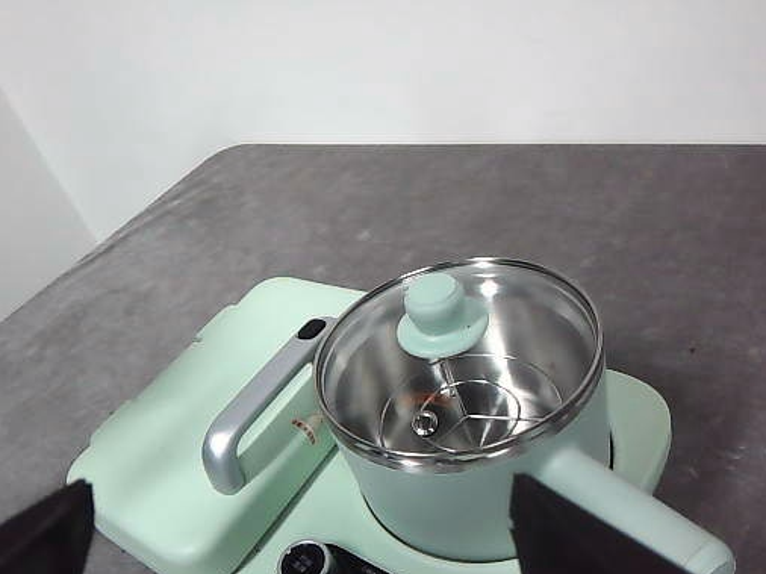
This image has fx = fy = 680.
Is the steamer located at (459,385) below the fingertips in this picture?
Nope.
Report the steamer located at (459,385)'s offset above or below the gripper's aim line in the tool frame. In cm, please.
Move 10 cm down.
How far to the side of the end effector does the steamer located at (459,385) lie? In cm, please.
9 cm to the right, approximately.
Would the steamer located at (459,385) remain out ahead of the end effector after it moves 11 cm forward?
yep
